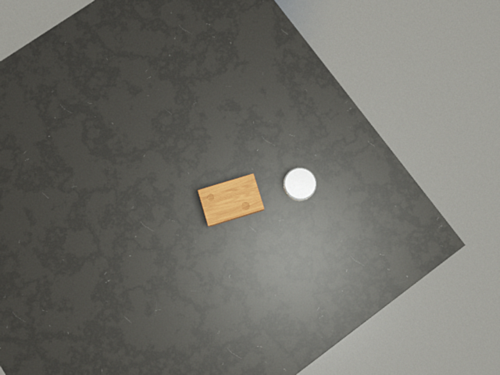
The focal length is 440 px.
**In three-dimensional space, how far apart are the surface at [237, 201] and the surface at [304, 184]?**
Roughly 7 inches

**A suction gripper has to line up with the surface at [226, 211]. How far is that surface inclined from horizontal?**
Roughly 0 deg

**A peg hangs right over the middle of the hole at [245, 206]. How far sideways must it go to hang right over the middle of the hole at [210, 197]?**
Roughly 4 inches

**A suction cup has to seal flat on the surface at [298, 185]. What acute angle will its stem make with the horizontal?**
Roughly 90 deg

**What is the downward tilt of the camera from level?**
Roughly 82 deg

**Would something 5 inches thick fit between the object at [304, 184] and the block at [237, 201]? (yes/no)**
No

